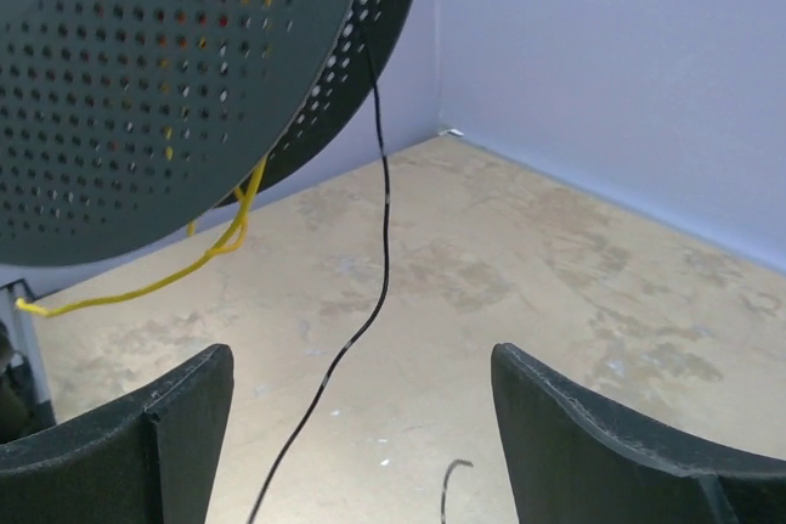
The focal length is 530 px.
Depth-wise, along the approach, the black round two-flanged plastic spool located at [58, 122] lies in front of the fingers by 1 in.
The lateral shift required before the jaws line up with the black round two-flanged plastic spool located at [58, 122] is 3 in left.
